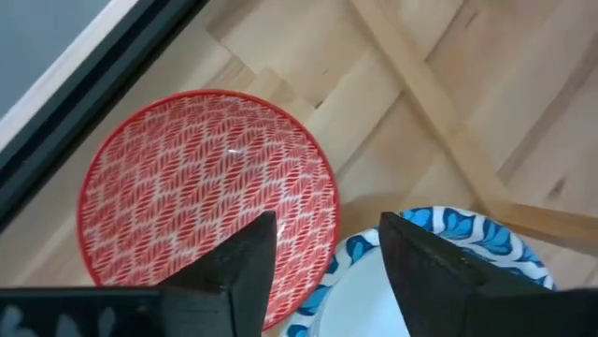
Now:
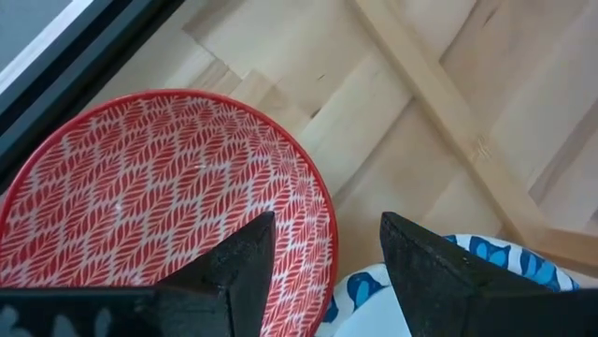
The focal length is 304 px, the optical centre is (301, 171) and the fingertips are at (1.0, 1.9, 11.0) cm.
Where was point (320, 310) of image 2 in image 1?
[325, 262]
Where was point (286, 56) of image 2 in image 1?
[294, 54]
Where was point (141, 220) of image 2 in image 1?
[175, 194]
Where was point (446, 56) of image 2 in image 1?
[432, 55]
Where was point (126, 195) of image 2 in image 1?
[163, 173]
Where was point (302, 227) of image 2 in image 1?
[309, 200]
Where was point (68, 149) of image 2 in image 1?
[127, 137]
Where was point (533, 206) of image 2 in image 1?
[501, 185]
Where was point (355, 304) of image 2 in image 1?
[352, 260]
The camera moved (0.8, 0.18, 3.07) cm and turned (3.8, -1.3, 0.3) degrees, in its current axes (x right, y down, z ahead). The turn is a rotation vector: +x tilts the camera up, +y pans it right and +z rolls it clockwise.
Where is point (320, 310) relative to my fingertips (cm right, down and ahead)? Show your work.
Same point in image 1: (325, 262)
Lens distortion: small
Without the rotation = (325, 262) rotated by (-3.8, 1.3, -0.3) degrees = (333, 285)
Disparity in y = 285 - 310 = -25 px
Pixels from centre = 285 - 171 = 114 px
Depth = (focal length * move down - pixels from centre * move ahead) / disparity = (304 * 0.18 - 114 * 3.07) / (-25) = (54.72 - 349.98) / (-25) = -295.26 / (-25) = 11.8 cm
Right of the camera = (x - centre x) * depth / focal length = (320 - 301) * 11.8 / 304 = 0.7 cm
Down from the camera = (y - centre y) * depth / focal length = (310 - 171) * 11.8 / 304 = 5.4 cm
Offset = (right, down, depth) - fingertips = (0.7, 5.4, 11.8) - (1.0, 1.9, 11.0) = (-0.3, 3.5, 0.8) cm
If I closed now, would that point be between the fingertips? no
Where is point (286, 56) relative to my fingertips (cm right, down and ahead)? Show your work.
Same point in image 1: (294, 54)
Lens distortion: small
Without the rotation = (294, 54) rotated by (-3.8, 1.3, -0.3) degrees = (300, 77)
Disparity in y = 77 - 56 = 21 px
Pixels from centre = 77 - 171 = -94 px
Depth = (focal length * move down - pixels from centre * move ahead) / disparity = (304 * 0.18 - (-94) * 3.07) / 21 = (54.72 - (-288.58)) / 21 = 343.3 / 21 = 16.3 cm
Right of the camera = (x - centre x) * depth / focal length = (286 - 301) * 16.3 / 304 = -0.8 cm
Down from the camera = (y - centre y) * depth / focal length = (56 - 171) * 16.3 / 304 = -6.2 cm
Offset = (right, down, depth) - fingertips = (-0.8, -6.2, 16.3) - (1.0, 1.9, 11.0) = (-1.8, -8.1, 5.3) cm
If I closed now, would that point be between the fingertips? no
